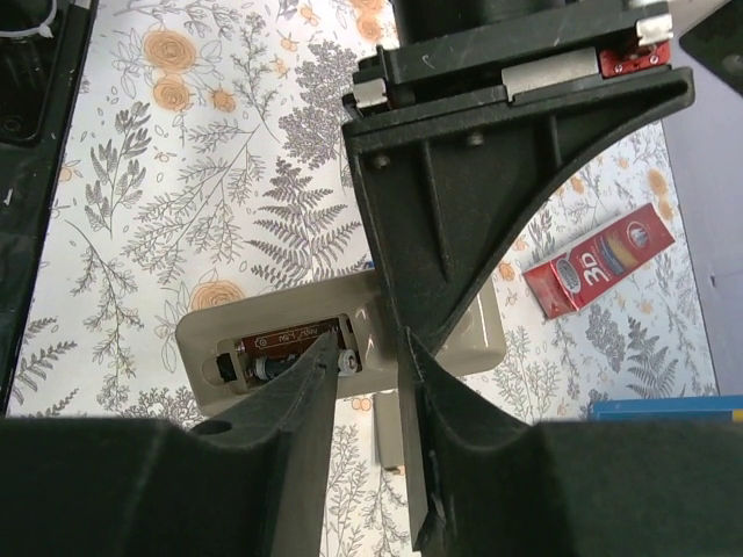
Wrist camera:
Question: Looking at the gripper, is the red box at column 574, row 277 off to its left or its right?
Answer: right

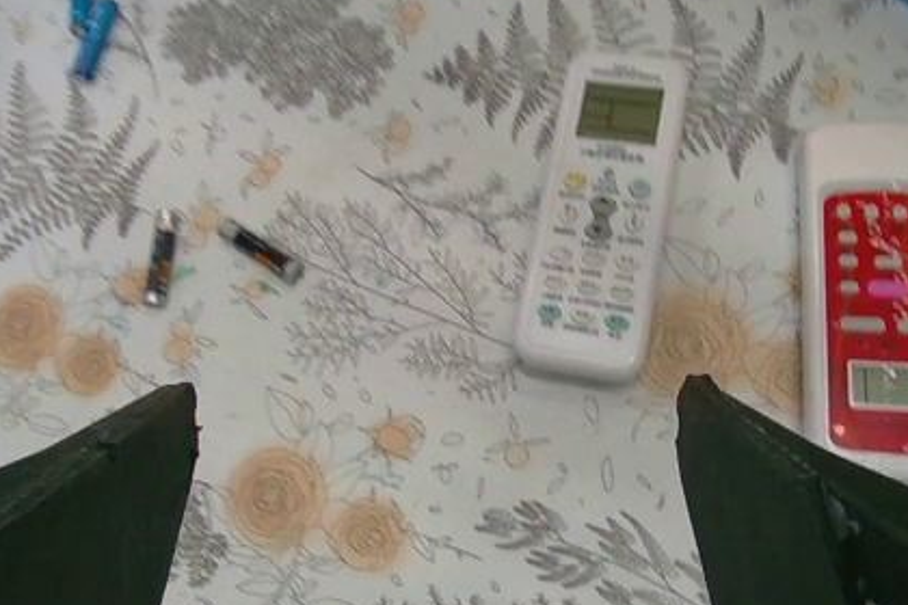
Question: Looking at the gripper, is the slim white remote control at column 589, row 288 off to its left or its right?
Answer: right

